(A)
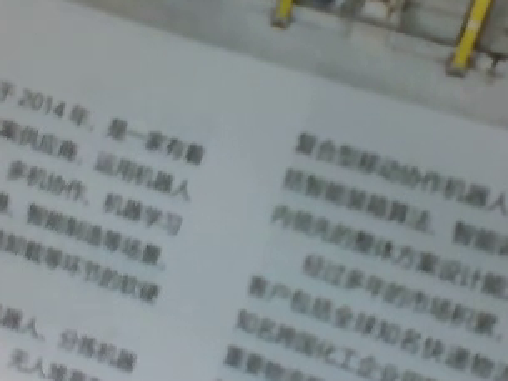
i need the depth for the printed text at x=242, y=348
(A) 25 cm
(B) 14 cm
B
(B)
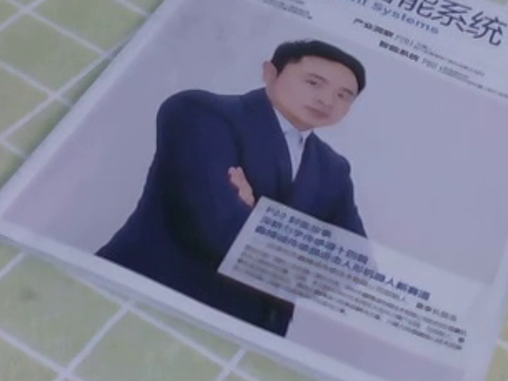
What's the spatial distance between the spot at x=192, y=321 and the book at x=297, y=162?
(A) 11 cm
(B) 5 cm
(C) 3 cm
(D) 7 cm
A
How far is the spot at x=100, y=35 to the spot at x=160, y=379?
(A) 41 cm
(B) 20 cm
B
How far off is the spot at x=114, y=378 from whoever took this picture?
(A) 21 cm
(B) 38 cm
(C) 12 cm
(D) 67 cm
B
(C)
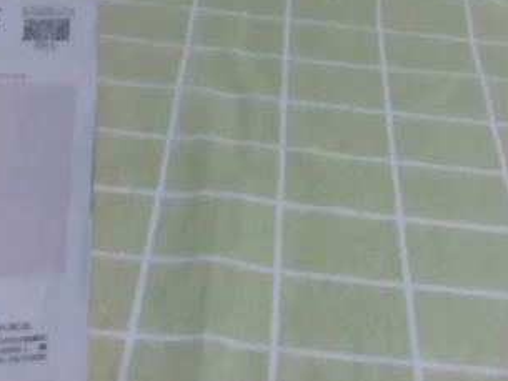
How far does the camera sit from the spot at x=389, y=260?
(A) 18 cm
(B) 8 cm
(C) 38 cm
C
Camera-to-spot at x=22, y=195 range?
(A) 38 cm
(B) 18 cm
A
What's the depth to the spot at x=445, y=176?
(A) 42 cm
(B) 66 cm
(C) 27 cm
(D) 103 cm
A
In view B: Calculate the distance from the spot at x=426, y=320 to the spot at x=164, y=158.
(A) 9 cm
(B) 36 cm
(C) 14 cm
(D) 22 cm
C
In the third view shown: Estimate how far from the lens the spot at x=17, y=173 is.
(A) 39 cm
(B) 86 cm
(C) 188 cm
A
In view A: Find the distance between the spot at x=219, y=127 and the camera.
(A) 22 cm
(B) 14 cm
B
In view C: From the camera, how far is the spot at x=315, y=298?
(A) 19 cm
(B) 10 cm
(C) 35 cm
C
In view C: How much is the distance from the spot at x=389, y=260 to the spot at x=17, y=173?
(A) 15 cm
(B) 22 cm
A
